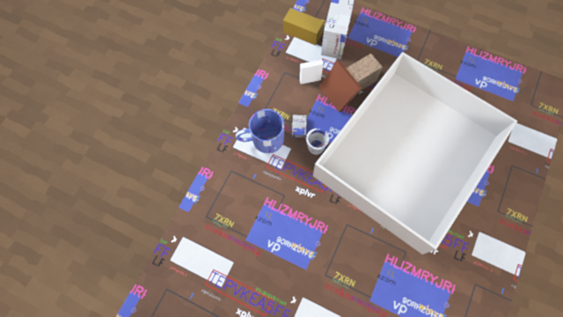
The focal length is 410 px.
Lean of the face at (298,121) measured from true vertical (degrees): 90
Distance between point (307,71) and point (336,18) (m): 0.143
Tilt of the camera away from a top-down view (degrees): 20
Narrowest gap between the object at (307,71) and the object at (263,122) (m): 0.132
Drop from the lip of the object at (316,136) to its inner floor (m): 0.050
